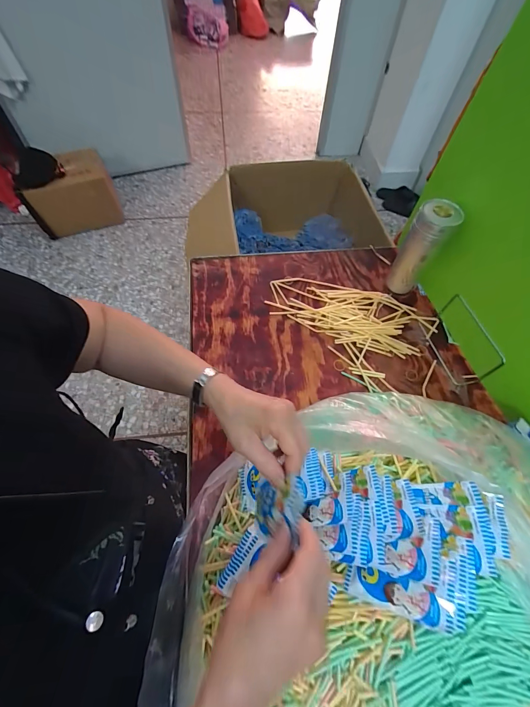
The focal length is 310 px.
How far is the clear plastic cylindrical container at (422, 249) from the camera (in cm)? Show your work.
Edge pixels: (453, 202), (388, 290)
Physical size ≈ 20.6 cm
Apparent size = √((453 - 388)² + (290 - 202)²) = 109 px
Distance from the camera = focal length · physical size / apparent size = 310 · 20.6 / 109 = 58.6 cm
